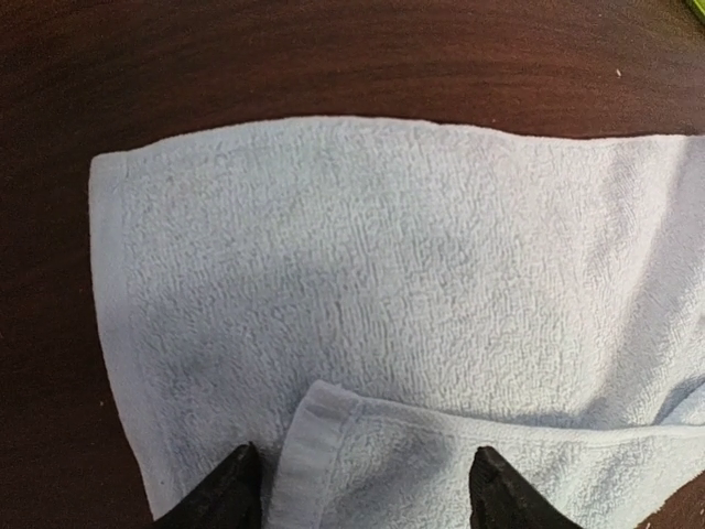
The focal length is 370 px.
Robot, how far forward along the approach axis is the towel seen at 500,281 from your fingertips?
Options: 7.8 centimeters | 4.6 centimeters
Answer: 4.6 centimeters
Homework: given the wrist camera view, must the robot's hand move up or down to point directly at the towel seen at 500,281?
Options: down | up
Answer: up
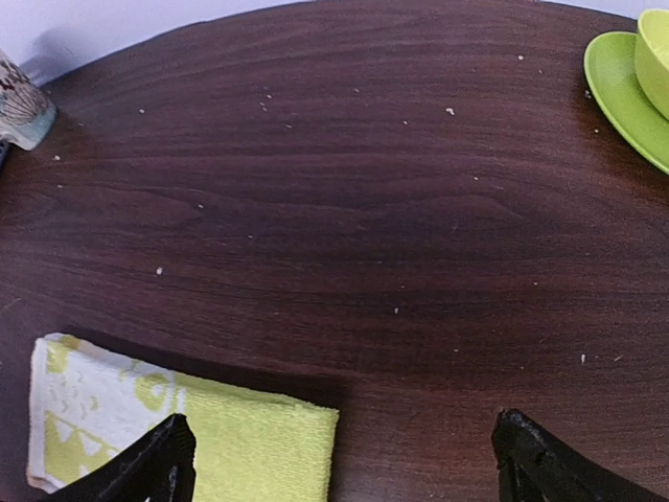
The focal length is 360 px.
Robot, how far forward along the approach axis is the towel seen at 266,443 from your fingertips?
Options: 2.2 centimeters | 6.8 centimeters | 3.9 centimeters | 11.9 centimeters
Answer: 3.9 centimeters
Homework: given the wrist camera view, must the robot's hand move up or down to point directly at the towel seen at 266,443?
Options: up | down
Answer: down
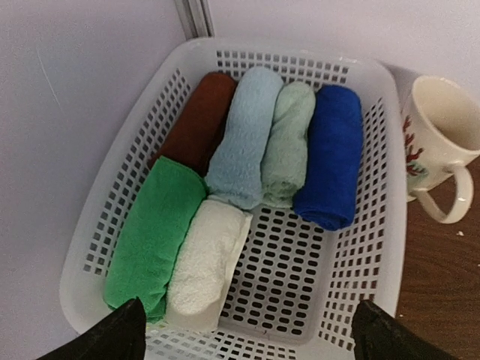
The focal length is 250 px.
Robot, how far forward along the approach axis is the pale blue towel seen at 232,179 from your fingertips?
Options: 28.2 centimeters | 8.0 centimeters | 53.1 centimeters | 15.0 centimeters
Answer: 15.0 centimeters
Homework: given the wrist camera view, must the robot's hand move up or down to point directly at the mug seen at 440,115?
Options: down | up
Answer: up
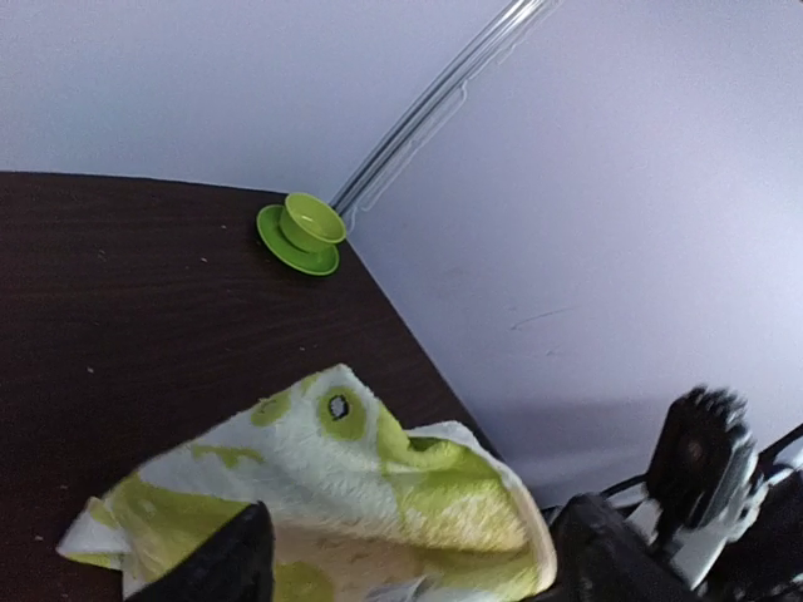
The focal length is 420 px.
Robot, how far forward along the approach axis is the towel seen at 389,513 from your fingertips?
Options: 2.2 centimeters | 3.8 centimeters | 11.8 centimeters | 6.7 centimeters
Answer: 3.8 centimeters
